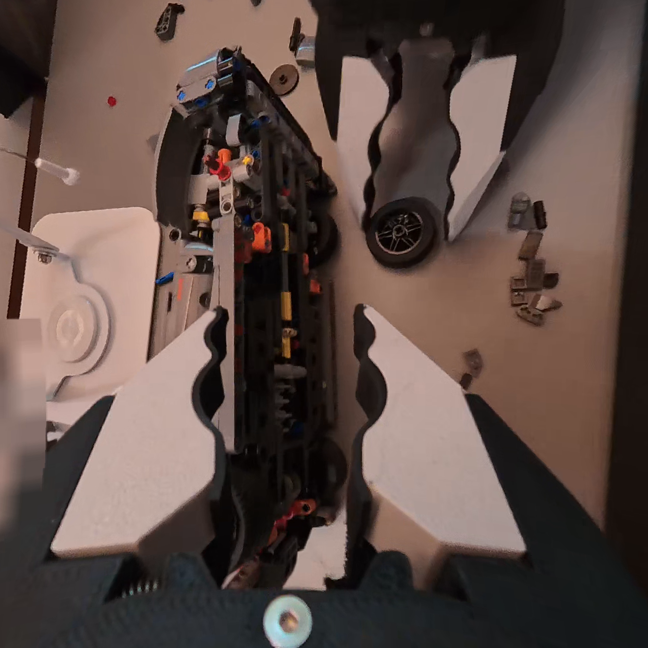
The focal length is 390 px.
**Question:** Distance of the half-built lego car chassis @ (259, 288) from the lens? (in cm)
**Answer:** 19.5 centimetres

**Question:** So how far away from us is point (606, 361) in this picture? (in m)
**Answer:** 0.230 metres

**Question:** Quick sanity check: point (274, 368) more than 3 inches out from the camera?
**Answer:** yes

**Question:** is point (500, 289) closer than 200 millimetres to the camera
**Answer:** no

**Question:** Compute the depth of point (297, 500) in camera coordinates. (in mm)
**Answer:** 222 millimetres

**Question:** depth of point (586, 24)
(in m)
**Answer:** 0.259 metres

